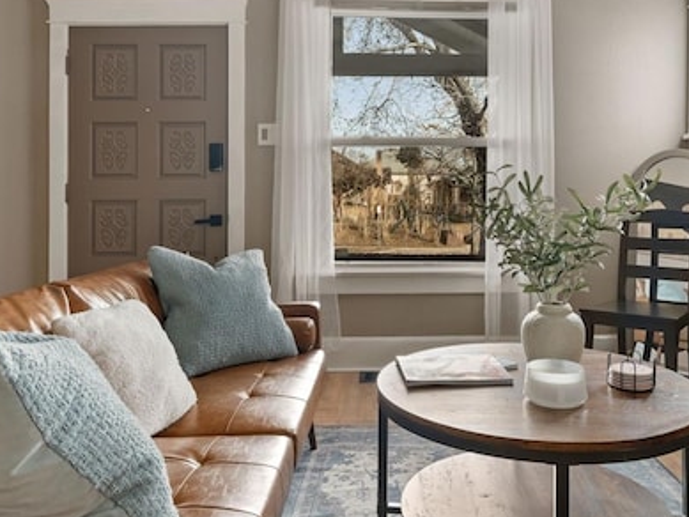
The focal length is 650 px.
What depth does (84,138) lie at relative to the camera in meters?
3.93

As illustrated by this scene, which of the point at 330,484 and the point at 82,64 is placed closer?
the point at 330,484

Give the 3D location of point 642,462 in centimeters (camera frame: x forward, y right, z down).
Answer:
(243, 114, 78)

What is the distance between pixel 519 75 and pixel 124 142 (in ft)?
7.68

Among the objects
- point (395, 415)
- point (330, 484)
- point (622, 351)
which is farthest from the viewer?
point (622, 351)

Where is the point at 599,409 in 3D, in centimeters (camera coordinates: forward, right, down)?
(152, 61, 36)

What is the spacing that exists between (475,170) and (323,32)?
1197 mm

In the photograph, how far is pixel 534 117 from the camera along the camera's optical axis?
12.0 feet

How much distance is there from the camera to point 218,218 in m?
3.90

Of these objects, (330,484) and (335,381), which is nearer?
(330,484)

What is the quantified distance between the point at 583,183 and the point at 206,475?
120 inches

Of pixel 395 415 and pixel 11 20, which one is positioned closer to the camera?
pixel 395 415

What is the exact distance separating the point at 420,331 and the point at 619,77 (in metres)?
1.92

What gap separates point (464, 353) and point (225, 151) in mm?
2323

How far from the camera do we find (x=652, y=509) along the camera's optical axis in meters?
1.69

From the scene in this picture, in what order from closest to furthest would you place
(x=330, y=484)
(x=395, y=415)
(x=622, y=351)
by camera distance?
(x=395, y=415) → (x=330, y=484) → (x=622, y=351)

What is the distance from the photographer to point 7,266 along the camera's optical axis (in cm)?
375

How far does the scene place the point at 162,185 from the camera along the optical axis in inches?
154

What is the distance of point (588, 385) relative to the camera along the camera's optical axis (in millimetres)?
1732

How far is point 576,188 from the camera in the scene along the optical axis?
381 cm

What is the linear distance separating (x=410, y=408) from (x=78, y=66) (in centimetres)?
327

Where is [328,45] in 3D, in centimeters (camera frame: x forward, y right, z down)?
(372, -9, -123)

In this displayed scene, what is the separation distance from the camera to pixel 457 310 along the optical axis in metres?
3.89
